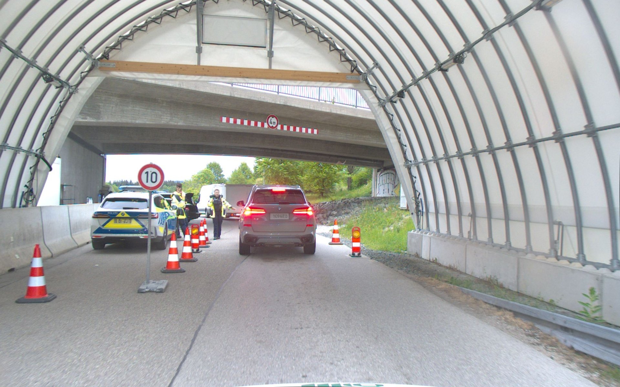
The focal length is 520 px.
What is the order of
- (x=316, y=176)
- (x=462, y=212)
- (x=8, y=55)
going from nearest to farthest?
(x=8, y=55), (x=462, y=212), (x=316, y=176)

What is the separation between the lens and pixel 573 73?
706 cm

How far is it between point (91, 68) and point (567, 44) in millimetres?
11276

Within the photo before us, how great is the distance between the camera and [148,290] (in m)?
7.99

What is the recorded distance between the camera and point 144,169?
8.23 m

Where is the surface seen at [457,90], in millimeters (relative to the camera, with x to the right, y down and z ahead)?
(2839, -1901, 10434)

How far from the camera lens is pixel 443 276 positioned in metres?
10.2

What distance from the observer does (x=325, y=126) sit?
29668mm

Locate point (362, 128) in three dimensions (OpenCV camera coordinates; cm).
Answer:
(284, -356, 3129)

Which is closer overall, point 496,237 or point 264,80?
point 496,237

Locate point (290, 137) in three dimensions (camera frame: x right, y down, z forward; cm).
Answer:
(-161, -333, 3441)

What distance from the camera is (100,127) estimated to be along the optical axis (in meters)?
27.5

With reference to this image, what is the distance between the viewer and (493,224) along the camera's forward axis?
10.6 metres

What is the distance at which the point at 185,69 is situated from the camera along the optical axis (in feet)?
45.2

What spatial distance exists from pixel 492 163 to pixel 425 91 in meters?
2.47

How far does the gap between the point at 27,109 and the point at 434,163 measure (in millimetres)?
9557

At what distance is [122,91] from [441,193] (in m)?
15.7

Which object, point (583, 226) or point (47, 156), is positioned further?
point (47, 156)

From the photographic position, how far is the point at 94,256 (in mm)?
12606

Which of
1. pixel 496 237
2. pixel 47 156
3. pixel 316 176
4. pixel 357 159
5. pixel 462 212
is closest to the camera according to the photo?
pixel 496 237

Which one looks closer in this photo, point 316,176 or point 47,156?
point 47,156

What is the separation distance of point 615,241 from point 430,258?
20.5ft

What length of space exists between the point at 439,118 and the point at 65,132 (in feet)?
30.8
